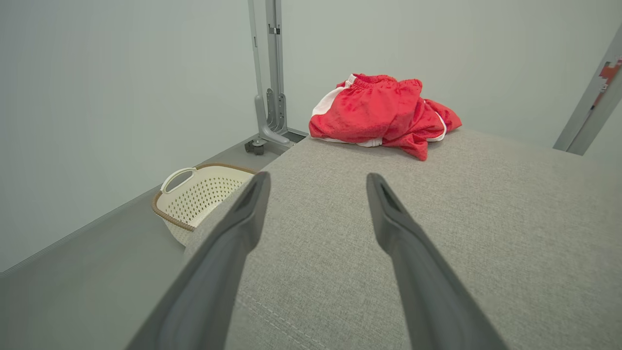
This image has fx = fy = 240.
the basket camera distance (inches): 29.0
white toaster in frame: No.
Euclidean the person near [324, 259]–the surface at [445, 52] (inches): No person in this image.
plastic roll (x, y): Not found.
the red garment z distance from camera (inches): 13.6
